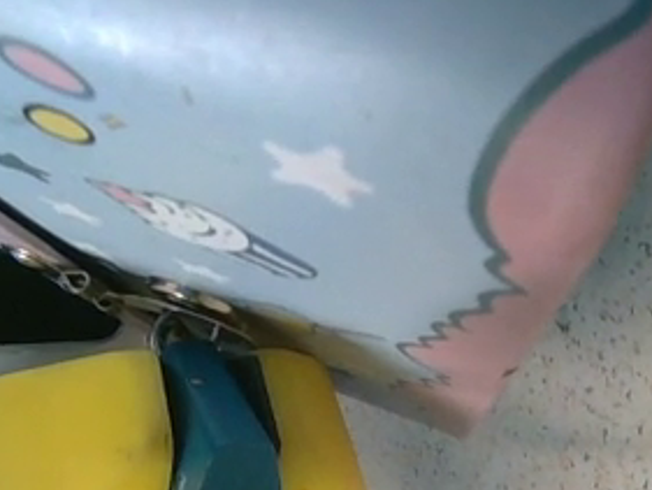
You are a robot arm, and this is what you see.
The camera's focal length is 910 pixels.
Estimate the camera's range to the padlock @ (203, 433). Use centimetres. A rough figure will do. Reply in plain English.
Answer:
The estimated depth of the padlock @ (203, 433) from the camera is 10 centimetres.
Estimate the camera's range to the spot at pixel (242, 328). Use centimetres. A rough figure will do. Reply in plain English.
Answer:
The estimated depth of the spot at pixel (242, 328) from the camera is 13 centimetres.
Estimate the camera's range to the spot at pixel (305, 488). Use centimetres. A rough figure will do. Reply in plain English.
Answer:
The estimated depth of the spot at pixel (305, 488) from the camera is 12 centimetres.
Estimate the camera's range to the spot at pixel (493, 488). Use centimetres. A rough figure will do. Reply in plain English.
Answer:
The estimated depth of the spot at pixel (493, 488) from the camera is 32 centimetres.
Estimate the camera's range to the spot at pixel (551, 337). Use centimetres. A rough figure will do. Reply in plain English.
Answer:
The estimated depth of the spot at pixel (551, 337) from the camera is 28 centimetres.
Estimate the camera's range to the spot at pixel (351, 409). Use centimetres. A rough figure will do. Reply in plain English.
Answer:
The estimated depth of the spot at pixel (351, 409) from the camera is 49 centimetres.
